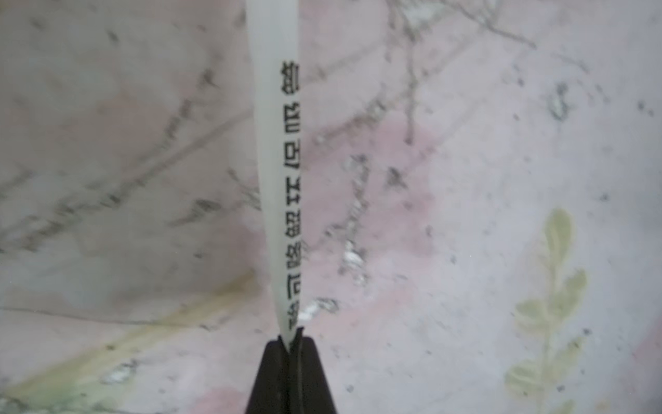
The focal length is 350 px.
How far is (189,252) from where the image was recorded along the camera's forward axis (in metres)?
0.106

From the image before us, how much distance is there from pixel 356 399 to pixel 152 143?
119 mm

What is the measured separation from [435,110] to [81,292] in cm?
12.2

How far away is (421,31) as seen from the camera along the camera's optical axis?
0.106m

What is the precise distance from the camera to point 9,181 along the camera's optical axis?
0.083 m

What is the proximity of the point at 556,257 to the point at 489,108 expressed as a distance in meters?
0.070

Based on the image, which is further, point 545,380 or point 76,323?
point 545,380

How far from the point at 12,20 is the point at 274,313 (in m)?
0.107

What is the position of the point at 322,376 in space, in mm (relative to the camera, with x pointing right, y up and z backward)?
(-3, -35, -84)

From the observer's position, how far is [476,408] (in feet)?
0.569

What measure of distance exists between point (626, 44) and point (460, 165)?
0.072 meters

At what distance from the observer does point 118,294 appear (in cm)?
10.3

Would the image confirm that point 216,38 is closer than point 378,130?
Yes

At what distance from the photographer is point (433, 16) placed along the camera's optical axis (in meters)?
0.105

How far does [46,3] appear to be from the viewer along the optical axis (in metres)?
0.072

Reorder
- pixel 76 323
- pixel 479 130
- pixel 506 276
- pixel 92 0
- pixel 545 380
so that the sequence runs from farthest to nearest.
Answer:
pixel 545 380 → pixel 506 276 → pixel 479 130 → pixel 76 323 → pixel 92 0

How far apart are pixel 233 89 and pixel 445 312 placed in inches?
4.43

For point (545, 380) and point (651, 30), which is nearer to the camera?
point (651, 30)

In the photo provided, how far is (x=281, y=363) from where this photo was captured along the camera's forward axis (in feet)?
0.282

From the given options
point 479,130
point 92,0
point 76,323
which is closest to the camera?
point 92,0

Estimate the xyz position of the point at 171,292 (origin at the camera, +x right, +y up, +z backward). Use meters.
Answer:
(-0.051, -0.025, -0.109)

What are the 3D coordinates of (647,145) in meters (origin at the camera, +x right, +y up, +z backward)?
(0.123, 0.024, -0.151)

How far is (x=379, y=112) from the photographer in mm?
110
